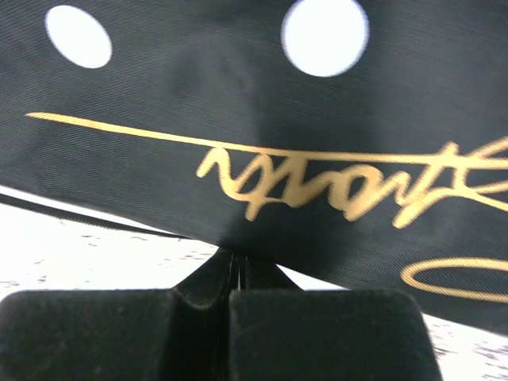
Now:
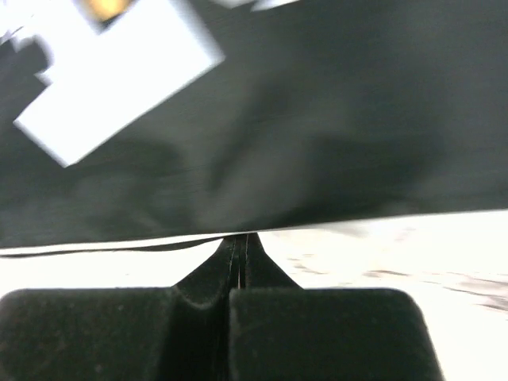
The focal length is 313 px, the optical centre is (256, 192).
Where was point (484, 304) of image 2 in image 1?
hidden
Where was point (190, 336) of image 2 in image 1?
on the gripper
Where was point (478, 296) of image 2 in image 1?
hidden
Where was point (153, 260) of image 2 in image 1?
hidden
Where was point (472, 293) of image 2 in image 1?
hidden
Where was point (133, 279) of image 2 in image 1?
hidden
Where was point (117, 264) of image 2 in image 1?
hidden
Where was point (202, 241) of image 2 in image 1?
hidden
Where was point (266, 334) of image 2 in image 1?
on the gripper
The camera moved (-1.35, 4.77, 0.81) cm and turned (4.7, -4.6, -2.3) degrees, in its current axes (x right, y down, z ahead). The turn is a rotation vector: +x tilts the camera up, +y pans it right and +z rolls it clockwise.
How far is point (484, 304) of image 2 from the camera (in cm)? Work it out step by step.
In image 1: hidden, so can't triangulate
Estimated depth ≈ 14.8 cm
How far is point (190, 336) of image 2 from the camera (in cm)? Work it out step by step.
In image 1: it moves with the camera, so can't triangulate
Estimated depth ≈ 4.6 cm
